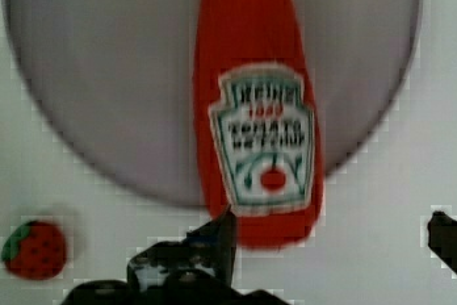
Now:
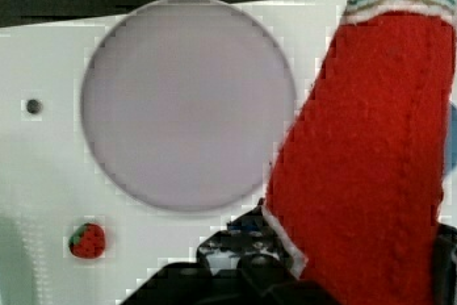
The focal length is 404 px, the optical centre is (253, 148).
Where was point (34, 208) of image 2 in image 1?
out of view
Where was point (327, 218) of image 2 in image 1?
moved
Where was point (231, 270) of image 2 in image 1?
on the gripper
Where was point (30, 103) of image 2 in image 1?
out of view
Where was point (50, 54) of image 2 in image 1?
out of view
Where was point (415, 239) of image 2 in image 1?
on the gripper
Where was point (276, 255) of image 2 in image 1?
on the gripper
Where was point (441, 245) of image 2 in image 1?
on the gripper
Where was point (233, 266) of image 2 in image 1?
on the gripper
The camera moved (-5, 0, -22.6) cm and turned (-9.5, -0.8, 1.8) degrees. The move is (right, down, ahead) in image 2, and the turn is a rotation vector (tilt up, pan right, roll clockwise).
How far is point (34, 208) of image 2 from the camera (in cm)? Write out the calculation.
Match in image 1: out of view, so can't triangulate
Estimated depth ≈ 49.4 cm
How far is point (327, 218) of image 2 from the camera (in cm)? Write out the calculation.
Match in image 1: it moved, so can't triangulate
Estimated depth ≈ 15.0 cm
